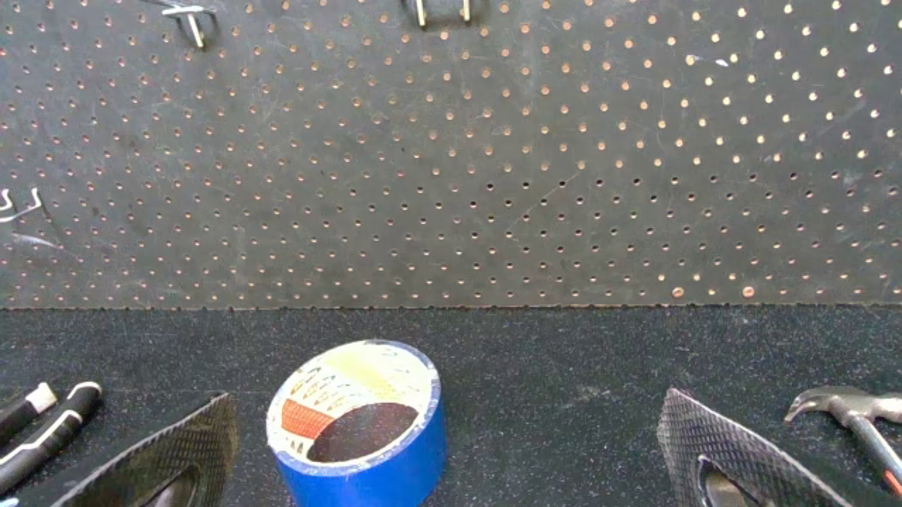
To reach the pegboard at 587,152 from the image centre, should the gripper move towards or away from the image's left edge?
1: towards
2: away from
=> 2
Going sideways from the right border of the picture to the tape roll at 355,417, would the path cross the hammer at 856,407's horizontal position?
1: yes
2: no
=> 1
Suppose someone pokes the hammer at 856,407 so it slides left in the picture; does it go away from the centre or toward the centre of the frame?
1: toward the centre
2: away from the centre
=> 1
